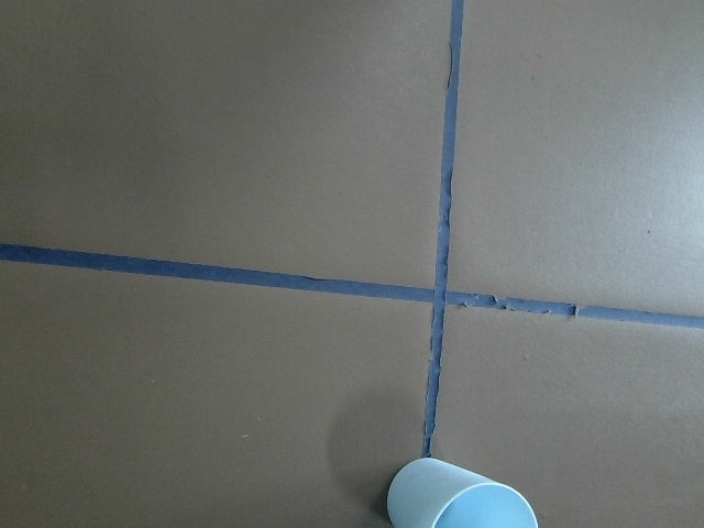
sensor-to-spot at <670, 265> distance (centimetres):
45.9
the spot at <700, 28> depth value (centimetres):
48.4
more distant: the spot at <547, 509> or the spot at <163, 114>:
spot at <547, 509>
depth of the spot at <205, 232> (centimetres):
33.6
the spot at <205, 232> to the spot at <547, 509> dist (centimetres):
34.0
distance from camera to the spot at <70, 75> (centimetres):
31.5
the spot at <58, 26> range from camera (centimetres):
31.4
